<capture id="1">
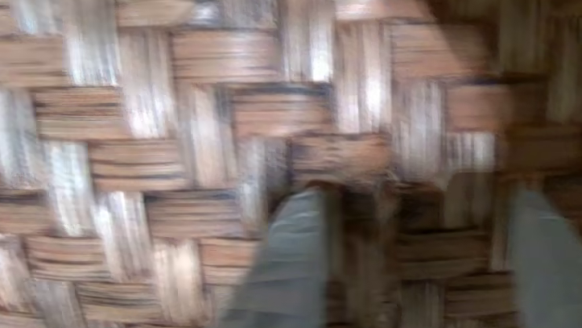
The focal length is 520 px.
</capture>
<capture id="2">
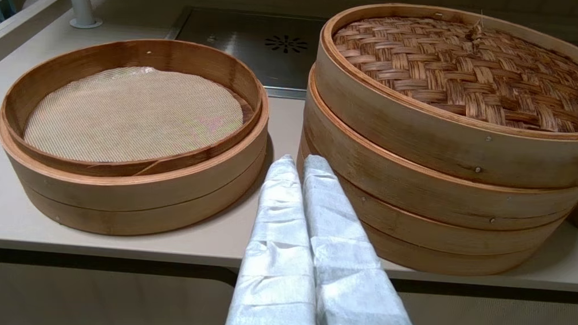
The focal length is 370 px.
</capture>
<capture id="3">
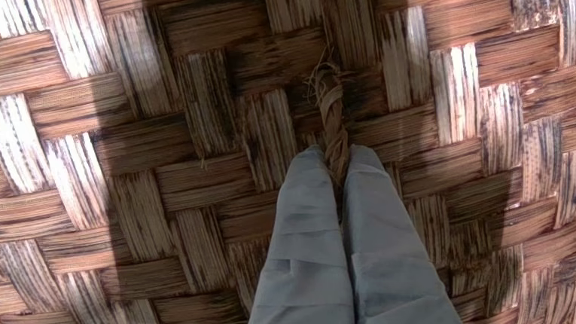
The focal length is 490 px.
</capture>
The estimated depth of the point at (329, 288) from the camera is 8.3 cm.
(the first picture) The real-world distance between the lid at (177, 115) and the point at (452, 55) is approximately 6.9 cm.
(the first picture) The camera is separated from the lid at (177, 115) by 13.5 cm.
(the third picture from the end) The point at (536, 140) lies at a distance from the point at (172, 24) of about 9.3 cm.
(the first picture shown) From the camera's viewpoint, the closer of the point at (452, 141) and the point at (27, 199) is the point at (452, 141).
